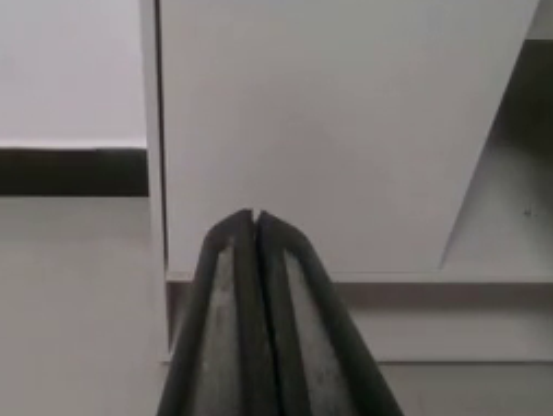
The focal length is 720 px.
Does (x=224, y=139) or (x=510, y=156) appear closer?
(x=224, y=139)

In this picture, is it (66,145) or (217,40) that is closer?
(217,40)

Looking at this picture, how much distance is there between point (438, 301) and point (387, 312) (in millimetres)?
50

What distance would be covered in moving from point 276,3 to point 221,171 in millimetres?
120

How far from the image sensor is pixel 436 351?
2.160ft

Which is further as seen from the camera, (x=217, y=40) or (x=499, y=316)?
(x=499, y=316)

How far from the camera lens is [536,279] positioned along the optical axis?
59.8cm

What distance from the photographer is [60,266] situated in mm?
699

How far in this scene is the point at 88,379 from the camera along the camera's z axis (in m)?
0.62

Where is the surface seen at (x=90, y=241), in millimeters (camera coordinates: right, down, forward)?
(-194, 35, 722)

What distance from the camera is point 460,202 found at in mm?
524

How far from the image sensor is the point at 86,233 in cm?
72.8

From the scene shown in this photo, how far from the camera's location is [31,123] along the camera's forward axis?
71.9cm

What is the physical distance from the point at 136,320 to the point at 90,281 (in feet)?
0.22

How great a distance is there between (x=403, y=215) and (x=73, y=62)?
35.8 centimetres

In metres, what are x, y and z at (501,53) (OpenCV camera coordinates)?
(0.130, -0.090, 0.443)

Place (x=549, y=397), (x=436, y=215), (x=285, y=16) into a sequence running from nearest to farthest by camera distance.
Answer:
1. (x=285, y=16)
2. (x=436, y=215)
3. (x=549, y=397)

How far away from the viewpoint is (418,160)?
491mm

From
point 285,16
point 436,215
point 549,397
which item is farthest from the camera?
point 549,397

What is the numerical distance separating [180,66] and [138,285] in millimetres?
326

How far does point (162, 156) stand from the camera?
460mm

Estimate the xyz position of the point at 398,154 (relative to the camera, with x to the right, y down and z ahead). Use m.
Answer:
(0.078, -0.035, 0.485)
